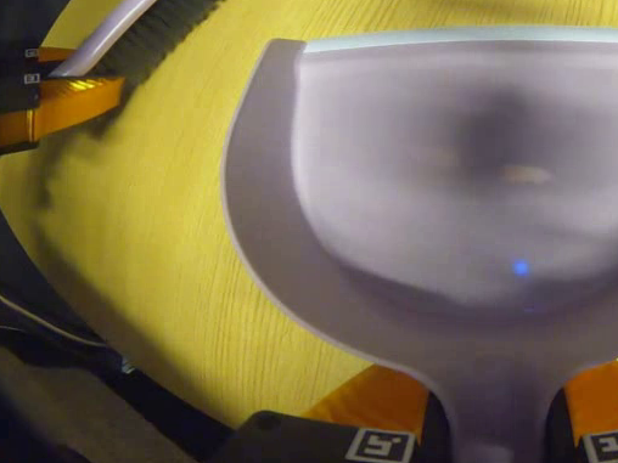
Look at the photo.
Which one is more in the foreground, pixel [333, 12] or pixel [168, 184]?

pixel [333, 12]

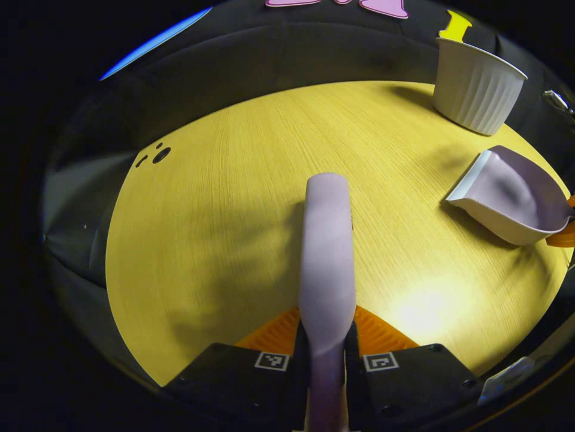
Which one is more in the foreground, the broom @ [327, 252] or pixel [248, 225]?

broom @ [327, 252]

